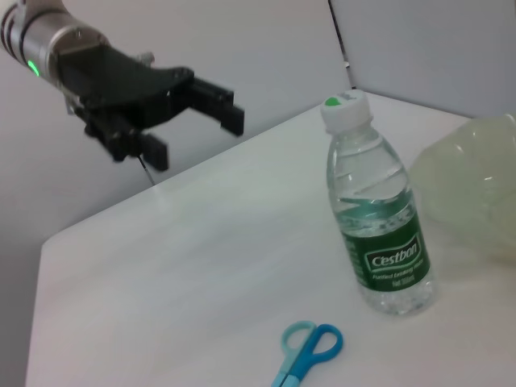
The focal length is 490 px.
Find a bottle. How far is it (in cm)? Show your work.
Location: (380, 235)
Edge pixels: (333, 215), (412, 191)
Apparent size = sqrt((412 - 333)^2 + (215 - 191)^2) = 83 px
Actual size ≈ 5.9 cm
Depth = focal length * actual size / apparent size = 490 * 5.9 / 83 = 34.8 cm
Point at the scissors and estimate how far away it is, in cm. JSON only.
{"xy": [307, 355], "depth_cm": 38.0}
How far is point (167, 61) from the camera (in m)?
0.79
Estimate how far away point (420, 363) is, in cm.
34.6
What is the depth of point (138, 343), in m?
0.48
